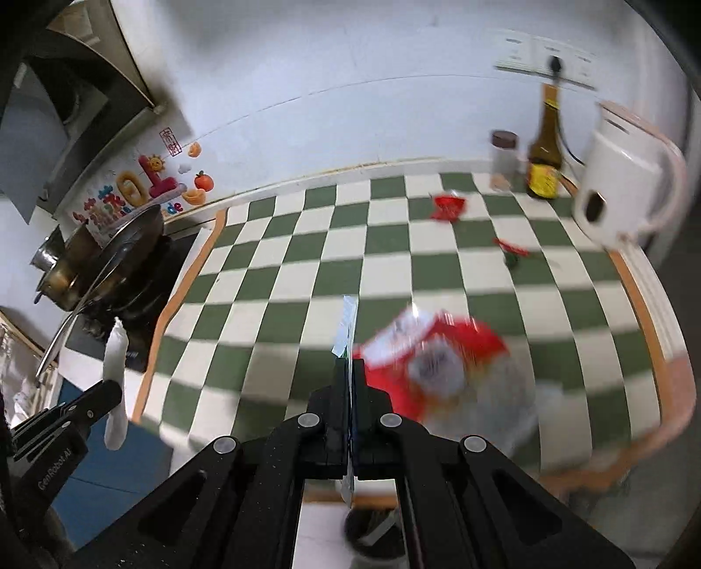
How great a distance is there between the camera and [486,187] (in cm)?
46.9

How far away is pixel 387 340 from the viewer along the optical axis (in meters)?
0.328

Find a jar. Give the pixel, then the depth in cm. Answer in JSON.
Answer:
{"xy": [503, 159], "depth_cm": 39.7}

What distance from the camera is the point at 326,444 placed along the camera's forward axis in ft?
0.236

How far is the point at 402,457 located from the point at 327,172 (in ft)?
1.923

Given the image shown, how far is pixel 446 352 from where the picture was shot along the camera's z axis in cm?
30.0

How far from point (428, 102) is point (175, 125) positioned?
55.1 centimetres

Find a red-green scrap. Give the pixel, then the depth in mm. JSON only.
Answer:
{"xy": [511, 249], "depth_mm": 366}

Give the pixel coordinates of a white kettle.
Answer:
(626,174)

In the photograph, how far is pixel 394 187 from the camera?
52.1 cm

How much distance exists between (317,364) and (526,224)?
0.417m

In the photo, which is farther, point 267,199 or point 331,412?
point 267,199

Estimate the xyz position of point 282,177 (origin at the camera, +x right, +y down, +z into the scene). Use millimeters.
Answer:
(-158, -275, 568)

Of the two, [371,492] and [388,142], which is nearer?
[371,492]

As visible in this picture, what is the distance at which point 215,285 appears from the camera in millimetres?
477

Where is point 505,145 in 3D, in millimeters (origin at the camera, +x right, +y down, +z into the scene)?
(279, -272, 371)

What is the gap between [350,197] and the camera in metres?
0.532

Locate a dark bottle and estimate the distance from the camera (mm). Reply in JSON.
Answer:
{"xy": [546, 148], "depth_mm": 337}

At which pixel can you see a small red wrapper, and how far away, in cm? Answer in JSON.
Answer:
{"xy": [447, 205], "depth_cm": 41.8}

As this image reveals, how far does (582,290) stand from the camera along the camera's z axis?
11.53 inches

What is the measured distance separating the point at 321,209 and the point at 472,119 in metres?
0.364

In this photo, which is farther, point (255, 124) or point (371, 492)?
point (255, 124)
